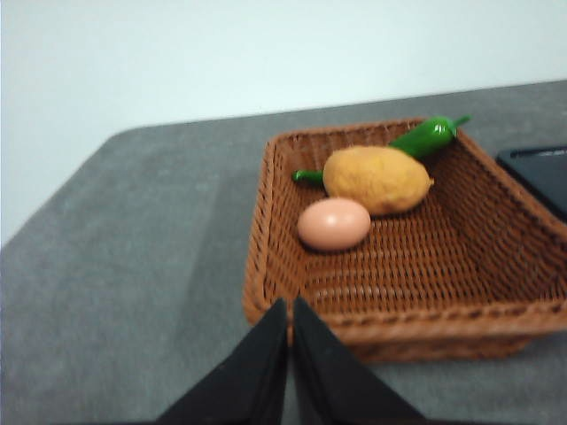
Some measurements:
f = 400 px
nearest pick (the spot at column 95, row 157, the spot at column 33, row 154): The spot at column 95, row 157.
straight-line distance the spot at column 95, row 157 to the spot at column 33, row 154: 20 cm.
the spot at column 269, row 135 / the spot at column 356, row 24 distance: 23 cm.
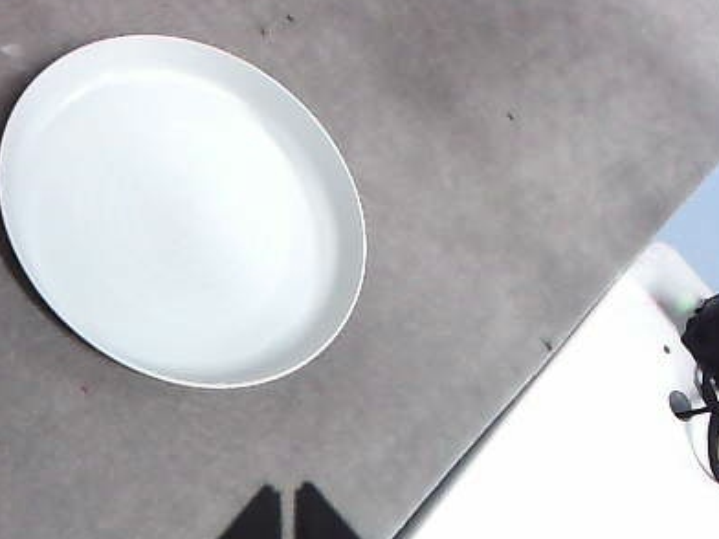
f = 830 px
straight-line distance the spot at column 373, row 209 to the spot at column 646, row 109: 29 cm.
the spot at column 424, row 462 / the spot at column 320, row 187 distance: 16 cm.
